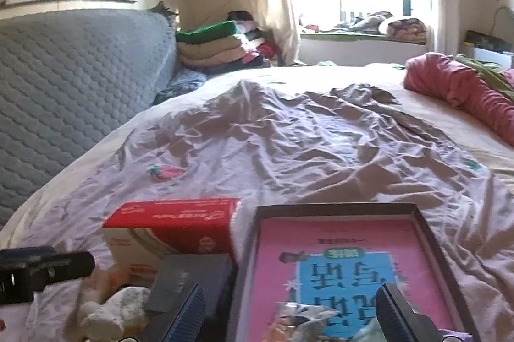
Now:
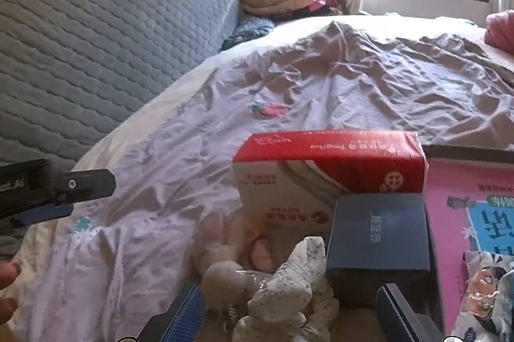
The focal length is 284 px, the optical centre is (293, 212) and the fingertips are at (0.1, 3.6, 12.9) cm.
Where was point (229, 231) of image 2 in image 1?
[98, 280]
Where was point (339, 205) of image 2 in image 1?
[163, 263]
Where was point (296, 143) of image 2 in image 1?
[146, 212]
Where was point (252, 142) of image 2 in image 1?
[119, 211]
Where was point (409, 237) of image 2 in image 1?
[203, 290]
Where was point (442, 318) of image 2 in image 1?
out of view
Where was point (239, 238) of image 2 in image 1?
[104, 286]
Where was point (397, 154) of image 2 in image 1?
[209, 221]
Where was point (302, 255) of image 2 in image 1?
[116, 299]
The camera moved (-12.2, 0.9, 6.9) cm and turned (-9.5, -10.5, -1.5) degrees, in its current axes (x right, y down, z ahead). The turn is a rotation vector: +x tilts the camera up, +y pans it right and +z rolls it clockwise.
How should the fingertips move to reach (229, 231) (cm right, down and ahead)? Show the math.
In image 1: (98, 280)
Lens distortion: too large to triangulate
Estimated depth ≈ 25.1 cm
Right of the camera = (x - centre x) * depth / focal length = (229 - 293) * 25.1 / 284 = -5.7 cm
Down from the camera = (y - centre y) * depth / focal length = (231 - 212) * 25.1 / 284 = 1.7 cm
From the fingertips = (right, down, depth) - fingertips = (-5.7, 1.7, 25.1) - (0.1, 3.6, 12.9) = (-5.8, -1.9, 12.2) cm
Would the fingertips close on that exact spot? no
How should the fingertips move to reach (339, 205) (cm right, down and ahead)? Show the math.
In image 1: (163, 263)
Lens distortion: too large to triangulate
Estimated depth ≈ 23.2 cm
Right of the camera = (x - centre x) * depth / focal length = (339 - 293) * 23.2 / 284 = 3.8 cm
Down from the camera = (y - centre y) * depth / focal length = (205 - 212) * 23.2 / 284 = -0.6 cm
From the fingertips = (right, down, depth) - fingertips = (3.8, -0.6, 23.2) - (0.1, 3.6, 12.9) = (3.7, -4.2, 10.3) cm
Would the fingertips close on that exact spot? no
